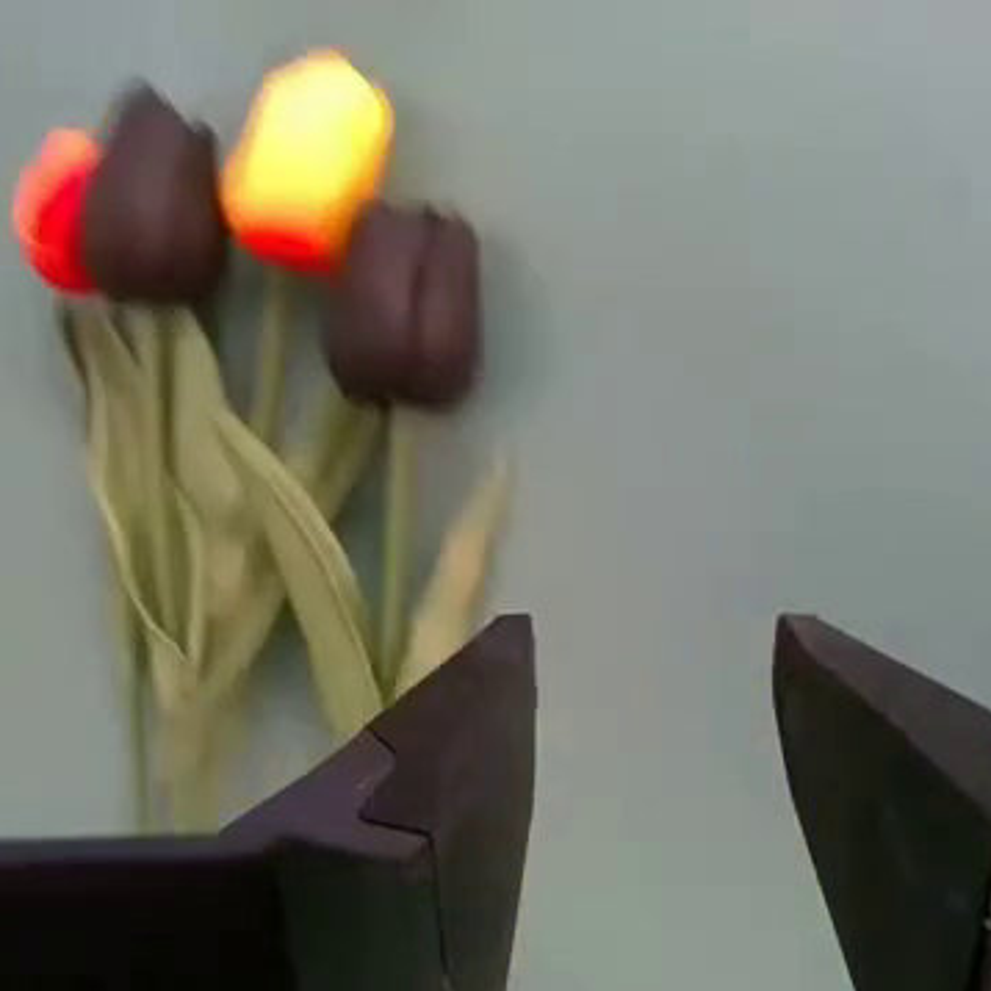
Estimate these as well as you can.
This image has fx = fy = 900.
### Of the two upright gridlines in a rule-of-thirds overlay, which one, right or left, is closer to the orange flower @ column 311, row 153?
left

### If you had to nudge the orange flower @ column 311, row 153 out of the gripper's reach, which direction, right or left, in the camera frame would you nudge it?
left

